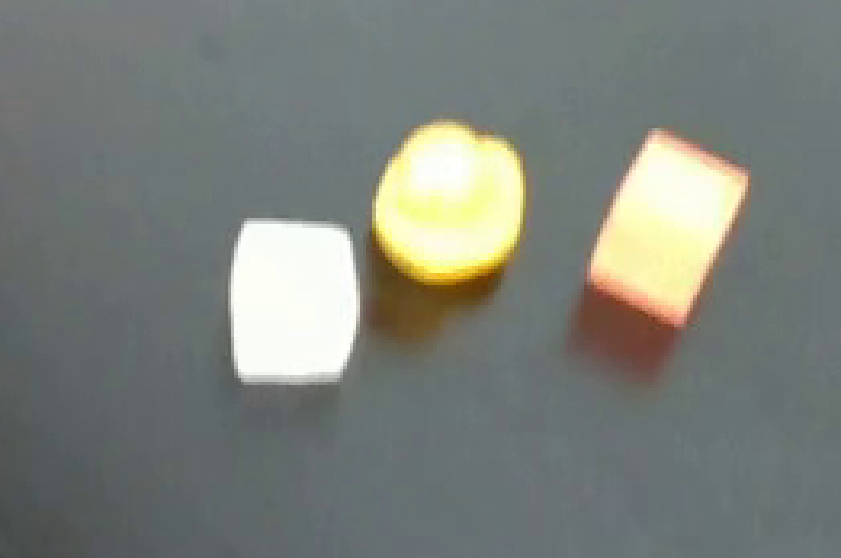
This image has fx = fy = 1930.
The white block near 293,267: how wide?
38 millimetres
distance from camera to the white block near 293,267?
575 millimetres
